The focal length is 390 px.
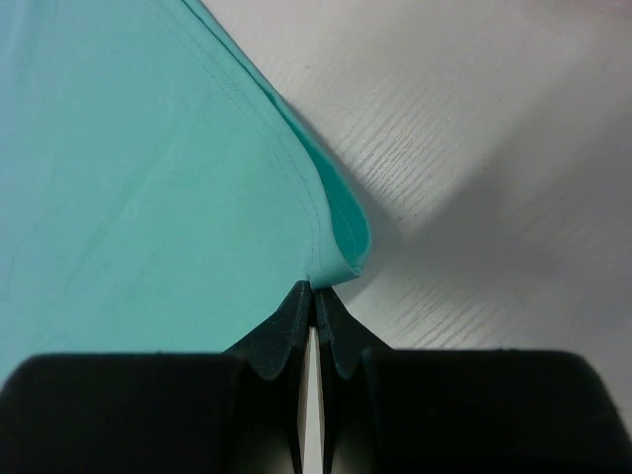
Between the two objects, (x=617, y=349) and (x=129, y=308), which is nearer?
(x=617, y=349)

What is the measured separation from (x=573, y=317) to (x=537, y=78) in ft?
0.29

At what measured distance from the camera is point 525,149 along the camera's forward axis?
0.14m

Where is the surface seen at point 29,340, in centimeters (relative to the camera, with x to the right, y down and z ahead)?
(-21.4, 7.8, 28.8)

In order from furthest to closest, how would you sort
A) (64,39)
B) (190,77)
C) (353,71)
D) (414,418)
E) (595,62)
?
(64,39), (190,77), (353,71), (595,62), (414,418)

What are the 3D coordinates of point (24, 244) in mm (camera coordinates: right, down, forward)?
(-201, 6, 267)

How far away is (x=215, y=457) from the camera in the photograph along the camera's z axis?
0.04 metres

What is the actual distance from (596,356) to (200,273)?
180 mm

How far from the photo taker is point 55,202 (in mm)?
245

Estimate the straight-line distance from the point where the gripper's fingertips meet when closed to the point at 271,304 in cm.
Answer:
4.9

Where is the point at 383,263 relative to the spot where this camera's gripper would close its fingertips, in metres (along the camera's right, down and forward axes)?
(0.033, -0.007, 0.019)

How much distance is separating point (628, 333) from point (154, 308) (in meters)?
0.23

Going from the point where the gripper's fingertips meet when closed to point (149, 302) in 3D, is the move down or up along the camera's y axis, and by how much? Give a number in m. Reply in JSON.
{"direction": "down", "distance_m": 0.021}

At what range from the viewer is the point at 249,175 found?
0.600 feet

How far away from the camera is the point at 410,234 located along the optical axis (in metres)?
0.16

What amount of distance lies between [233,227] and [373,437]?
0.17 meters

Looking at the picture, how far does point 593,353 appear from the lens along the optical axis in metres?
0.14

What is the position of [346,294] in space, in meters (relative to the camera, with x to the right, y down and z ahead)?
(0.015, 0.027, 0.179)

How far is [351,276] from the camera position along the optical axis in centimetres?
16.7

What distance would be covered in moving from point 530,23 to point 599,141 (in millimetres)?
46

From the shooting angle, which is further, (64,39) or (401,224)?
(64,39)

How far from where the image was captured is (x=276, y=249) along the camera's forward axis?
7.26 inches

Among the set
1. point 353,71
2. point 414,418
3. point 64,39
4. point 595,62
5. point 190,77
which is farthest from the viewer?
point 64,39

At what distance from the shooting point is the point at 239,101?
177mm

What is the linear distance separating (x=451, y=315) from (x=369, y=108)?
9.2cm

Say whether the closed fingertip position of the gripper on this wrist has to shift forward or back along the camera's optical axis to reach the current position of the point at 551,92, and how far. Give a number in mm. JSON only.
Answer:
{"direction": "back", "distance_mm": 18}

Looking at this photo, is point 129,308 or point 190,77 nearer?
point 190,77
